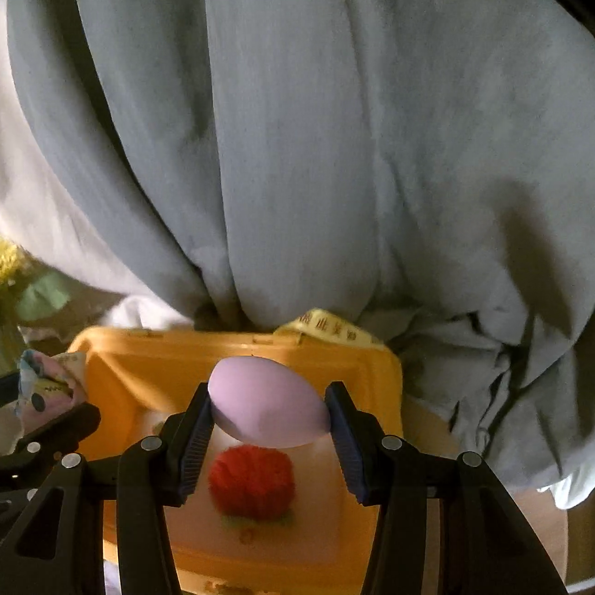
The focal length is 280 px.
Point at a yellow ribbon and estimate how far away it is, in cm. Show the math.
Pixel: (330, 328)
Edge pixels: (328, 342), (332, 313)
Size in pixels = √((332 - 328)² + (342 - 313)²) = 29 px
Physical size ≈ 2.1 cm
Depth = focal length · physical size / size in pixels = 280 · 2.1 / 29 = 20.3 cm
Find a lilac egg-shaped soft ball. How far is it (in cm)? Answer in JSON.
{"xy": [266, 409], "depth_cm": 10.0}
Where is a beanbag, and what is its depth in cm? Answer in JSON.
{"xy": [45, 388], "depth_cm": 11.3}
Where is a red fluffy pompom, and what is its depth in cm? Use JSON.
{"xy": [251, 483], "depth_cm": 20.2}
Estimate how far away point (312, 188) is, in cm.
17.1
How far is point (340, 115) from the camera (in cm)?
13.4
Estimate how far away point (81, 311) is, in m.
0.425
